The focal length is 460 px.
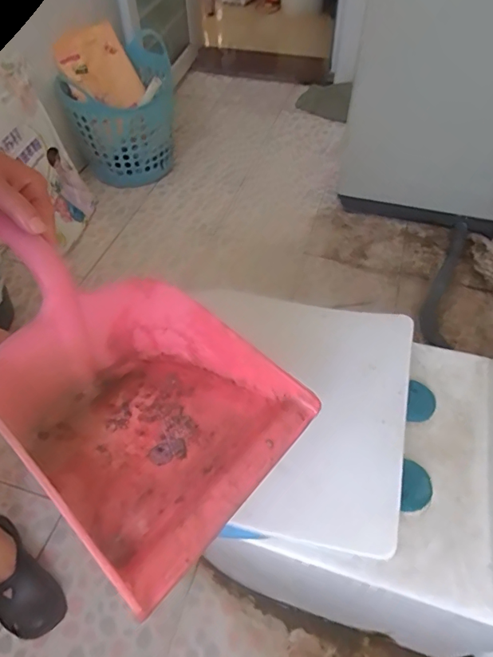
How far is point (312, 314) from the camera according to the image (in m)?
0.770

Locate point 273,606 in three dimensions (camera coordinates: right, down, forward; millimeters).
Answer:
(50, 522, 870)

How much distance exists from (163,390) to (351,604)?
55.9 cm

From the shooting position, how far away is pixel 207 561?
0.901 m

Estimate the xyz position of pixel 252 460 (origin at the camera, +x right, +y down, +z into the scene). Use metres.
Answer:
(0.005, 0.116, 0.408)

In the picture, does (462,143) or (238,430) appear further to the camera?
(462,143)

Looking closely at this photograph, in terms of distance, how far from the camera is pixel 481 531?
55.0cm

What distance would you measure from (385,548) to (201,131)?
6.045ft

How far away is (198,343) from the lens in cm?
49.7

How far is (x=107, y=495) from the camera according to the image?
38.0 centimetres

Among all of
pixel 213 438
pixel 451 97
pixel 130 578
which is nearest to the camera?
pixel 130 578

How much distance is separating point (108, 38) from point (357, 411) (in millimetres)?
1579

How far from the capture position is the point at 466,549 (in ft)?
1.768

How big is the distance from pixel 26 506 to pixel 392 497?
0.797m

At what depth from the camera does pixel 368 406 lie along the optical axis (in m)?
0.624

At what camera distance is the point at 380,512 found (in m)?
0.526

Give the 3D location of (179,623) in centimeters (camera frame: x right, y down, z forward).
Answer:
(-12.1, 53.2, 83.6)

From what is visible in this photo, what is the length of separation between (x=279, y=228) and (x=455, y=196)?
560 millimetres

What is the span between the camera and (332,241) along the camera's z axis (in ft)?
5.087

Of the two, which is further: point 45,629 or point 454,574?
point 45,629

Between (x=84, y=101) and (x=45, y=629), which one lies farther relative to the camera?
(x=84, y=101)

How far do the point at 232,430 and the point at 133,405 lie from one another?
10.3 centimetres

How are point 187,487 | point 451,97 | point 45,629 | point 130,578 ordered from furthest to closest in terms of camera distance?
point 451,97 > point 45,629 > point 187,487 > point 130,578
